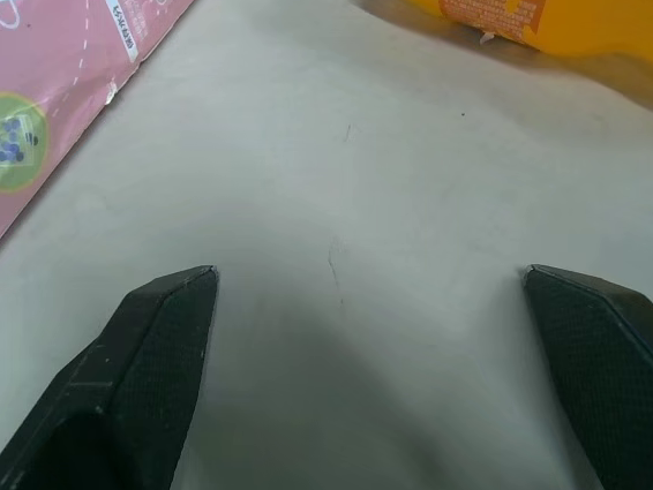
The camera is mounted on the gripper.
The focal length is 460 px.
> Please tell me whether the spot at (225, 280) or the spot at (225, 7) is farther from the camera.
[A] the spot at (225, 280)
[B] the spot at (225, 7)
B
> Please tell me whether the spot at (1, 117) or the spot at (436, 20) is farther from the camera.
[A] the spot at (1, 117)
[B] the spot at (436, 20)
B
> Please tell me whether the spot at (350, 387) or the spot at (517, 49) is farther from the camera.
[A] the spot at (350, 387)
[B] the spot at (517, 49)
B
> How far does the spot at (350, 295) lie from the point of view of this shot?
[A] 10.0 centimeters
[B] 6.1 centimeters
A
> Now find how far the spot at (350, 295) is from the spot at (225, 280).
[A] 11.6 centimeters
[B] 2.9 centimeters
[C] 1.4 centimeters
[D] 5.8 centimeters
B
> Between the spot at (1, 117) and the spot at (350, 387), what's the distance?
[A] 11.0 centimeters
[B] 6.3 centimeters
A
